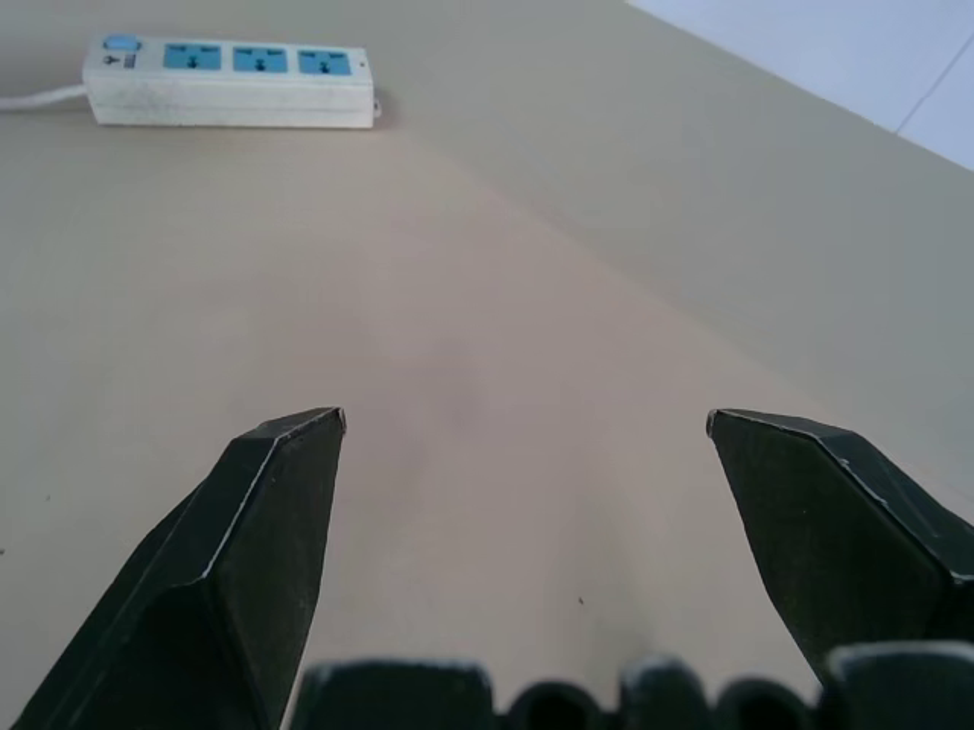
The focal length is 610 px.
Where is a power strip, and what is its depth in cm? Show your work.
Pixel: (171, 82)
Opposite edges: (82, 78), (371, 86)
Size in the image = √((371 − 82)² + (86 − 78)²) = 289 px
Actual size ≈ 16.9 cm
Depth = focal length × actual size / size in the image = 610 × 16.9 / 289 = 35.7 cm
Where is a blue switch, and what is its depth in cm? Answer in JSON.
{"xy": [116, 41], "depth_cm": 36.3}
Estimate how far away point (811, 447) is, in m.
0.07
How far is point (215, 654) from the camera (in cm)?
6.1
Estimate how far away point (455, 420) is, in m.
0.28
